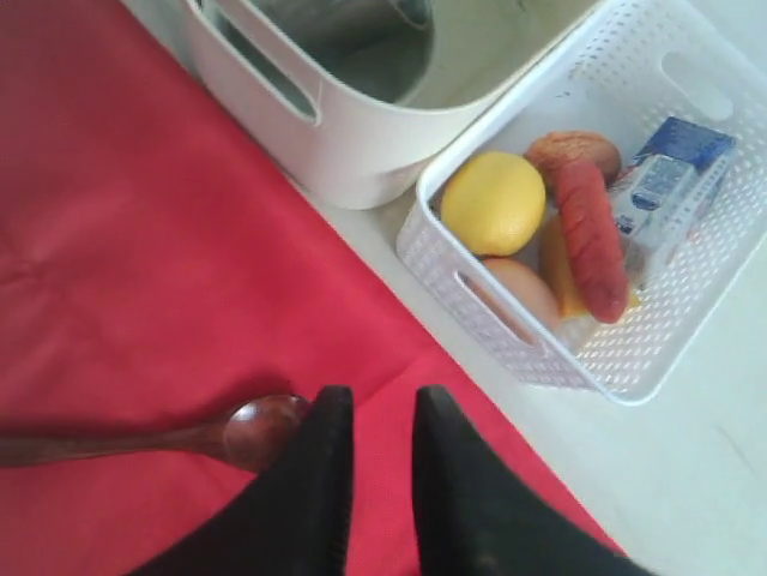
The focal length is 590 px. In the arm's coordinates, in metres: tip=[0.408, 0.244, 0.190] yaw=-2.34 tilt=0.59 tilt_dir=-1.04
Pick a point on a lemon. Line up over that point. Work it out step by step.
Lemon: pixel (491, 202)
Spot straight below the gripper: (307, 402)
Error right in the picture ≈ 0.091 m
Error up in the picture ≈ 0.107 m
Picture right, in the arm's axes = (cos(yaw), sin(yaw)) = (cos(-2.34), sin(-2.34)) = (-0.696, -0.718)
Picture up, in the arm's axes = (-sin(yaw), cos(yaw)) = (0.718, -0.696)
Move = error right · picture right + error up · picture up = 0.091 · (-0.696, -0.718) + 0.107 · (0.718, -0.696) = (0.013, -0.140) m
Target = tip + move = (0.408, 0.244) + (0.013, -0.140) = (0.421, 0.104) m
Distance to move = √(0.013² + (-0.140)²) = 0.141 m
Lined up to begin with (within 0.02 m)? 0.141 ≥ 0.02, so no
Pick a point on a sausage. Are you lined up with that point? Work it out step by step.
Sausage: pixel (590, 240)
Spot straight below the gripper: (307, 402)
Error right in the picture ≈ 0.143 m
Error up in the picture ≈ 0.088 m
Picture right, in the arm's axes = (cos(yaw), sin(yaw)) = (cos(-2.34), sin(-2.34)) = (-0.696, -0.718)
Picture up, in the arm's axes = (-sin(yaw), cos(yaw)) = (0.718, -0.696)
Move = error right · picture right + error up · picture up = 0.143 · (-0.696, -0.718) + 0.088 · (0.718, -0.696) = (-0.036, -0.164) m
Target = tip + move = (0.408, 0.244) + (-0.036, -0.164) = (0.372, 0.080) m
Distance to move = √((-0.036)² + (-0.164)²) = 0.168 m
Lined up (within 0.02 m)? 0.168 ≥ 0.02, so no
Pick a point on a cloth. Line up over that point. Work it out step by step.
Cloth: pixel (145, 240)
Spot straight below the gripper: (307, 402)
Error right in the picture ≈ -0.091 m
Error up in the picture ≈ 0.084 m
Picture right, in the arm's axes = (cos(yaw), sin(yaw)) = (cos(-2.34), sin(-2.34)) = (-0.696, -0.718)
Picture up, in the arm's axes = (-sin(yaw), cos(yaw)) = (0.718, -0.696)
Move = error right · picture right + error up · picture up = -0.091 · (-0.696, -0.718) + 0.084 · (0.718, -0.696) = (0.124, 0.007) m
Target = tip + move = (0.408, 0.244) + (0.124, 0.007) = (0.532, 0.251) m
Distance to move = √(0.124² + 0.007²) = 0.124 m
Lined up to begin with (within 0.02 m)? 0.124 ≥ 0.02, so no
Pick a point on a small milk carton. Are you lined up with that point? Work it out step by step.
Small milk carton: pixel (665, 180)
Spot straight below the gripper: (307, 402)
Error right in the picture ≈ 0.198 m
Error up in the picture ≈ 0.130 m
Picture right, in the arm's axes = (cos(yaw), sin(yaw)) = (cos(-2.34), sin(-2.34)) = (-0.696, -0.718)
Picture up, in the arm's axes = (-sin(yaw), cos(yaw)) = (0.718, -0.696)
Move = error right · picture right + error up · picture up = 0.198 · (-0.696, -0.718) + 0.130 · (0.718, -0.696) = (-0.044, -0.233) m
Target = tip + move = (0.408, 0.244) + (-0.044, -0.233) = (0.364, 0.011) m
Distance to move = √((-0.044)² + (-0.233)²) = 0.237 m
Lined up (within 0.02 m)? 0.237 ≥ 0.02, so no
